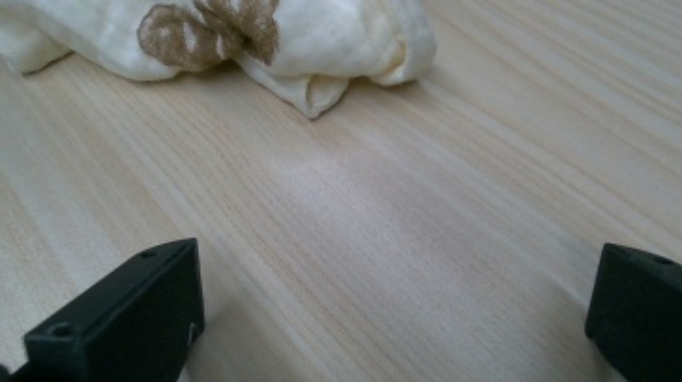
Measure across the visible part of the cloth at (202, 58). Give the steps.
Physical span ≈ 13.9 cm
Endpoints: (6, 58), (431, 58)
Apparent span = 431 - 6 = 425 px
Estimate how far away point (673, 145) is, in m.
0.122
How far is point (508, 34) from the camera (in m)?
0.145
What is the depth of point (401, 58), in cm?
11.9
